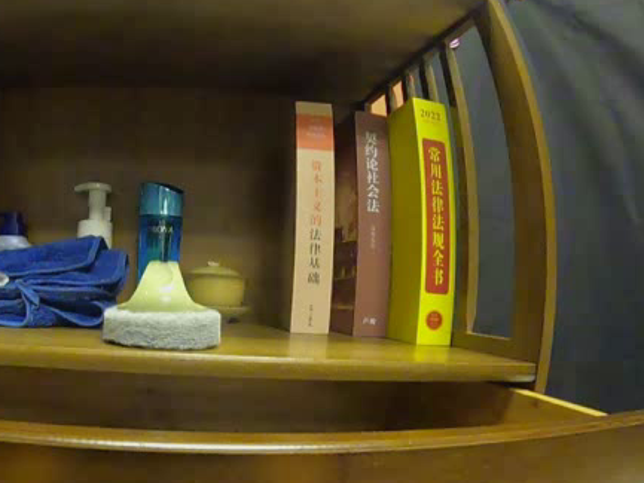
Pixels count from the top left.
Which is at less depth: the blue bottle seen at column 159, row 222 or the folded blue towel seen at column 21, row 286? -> The folded blue towel
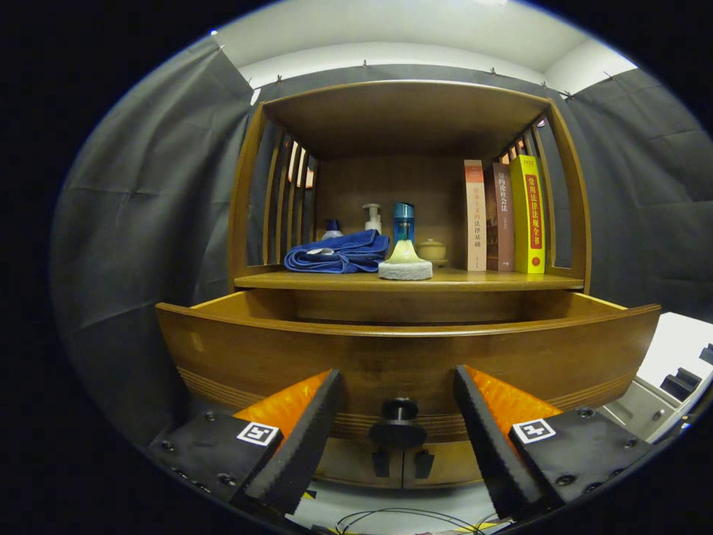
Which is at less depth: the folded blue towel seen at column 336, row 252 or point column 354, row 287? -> Point column 354, row 287
